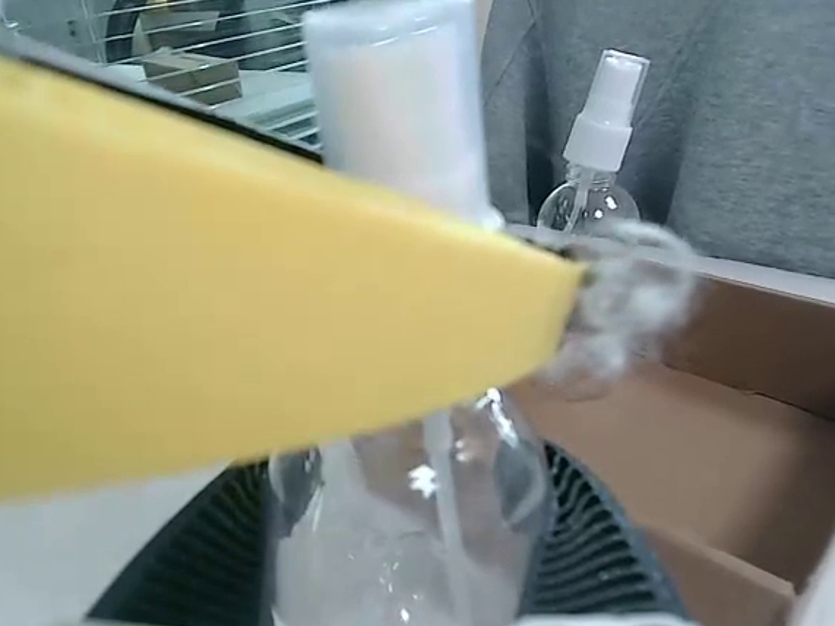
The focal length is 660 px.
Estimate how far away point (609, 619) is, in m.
0.081
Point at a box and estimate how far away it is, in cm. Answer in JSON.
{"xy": [731, 443], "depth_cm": 29.8}
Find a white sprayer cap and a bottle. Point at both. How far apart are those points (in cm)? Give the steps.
White sprayer cap: pixel (601, 129), depth ≈ 26.0 cm
Bottle: pixel (588, 198), depth ≈ 27.7 cm
Difference in the image plane ≈ 2.3 cm
Depth difference = 27.7 - 26.0 = 1.7 cm
Distance = √(difference in the image plane² + depth difference²) = √(2.3² + 1.7²) = 2.9 cm
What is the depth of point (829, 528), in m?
0.255
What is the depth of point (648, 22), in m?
0.437
